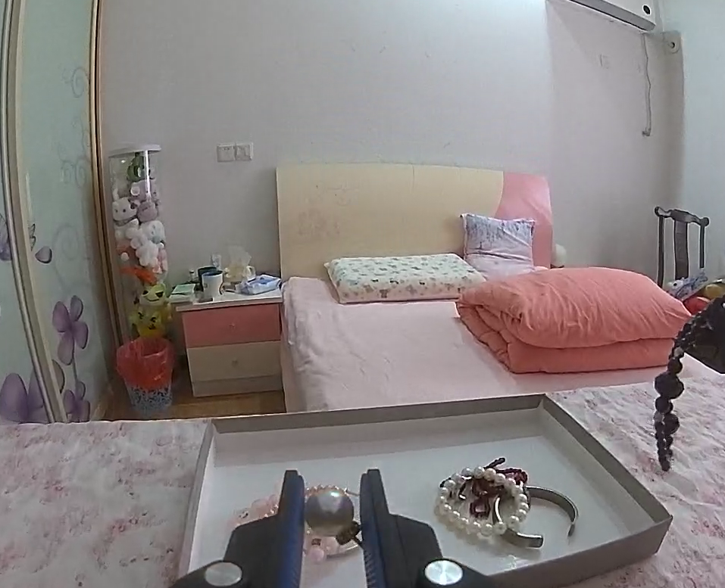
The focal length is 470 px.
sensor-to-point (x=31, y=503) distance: 29 centimeters
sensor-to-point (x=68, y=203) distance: 165 centimeters
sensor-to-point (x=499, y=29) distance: 226 centimeters
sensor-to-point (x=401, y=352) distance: 143 centimeters
